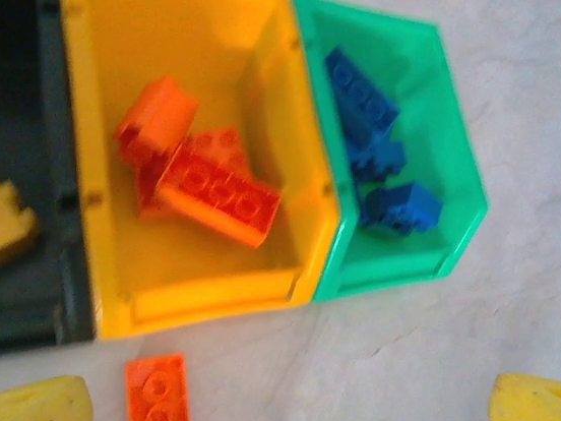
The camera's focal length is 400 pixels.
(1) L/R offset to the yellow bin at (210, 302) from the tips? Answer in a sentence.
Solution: Measured left/right from the fingertips, the yellow bin at (210, 302) sits 0.041 m left.
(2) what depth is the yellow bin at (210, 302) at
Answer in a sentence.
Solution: From where the picture was taken, the yellow bin at (210, 302) is about 0.214 m away.
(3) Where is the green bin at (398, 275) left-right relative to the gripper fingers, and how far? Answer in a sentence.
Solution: Lining my fingers up with the green bin at (398, 275) takes a sideways move of 0.078 m right.
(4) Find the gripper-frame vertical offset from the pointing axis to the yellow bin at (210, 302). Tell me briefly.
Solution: You'd move 0.049 m down.
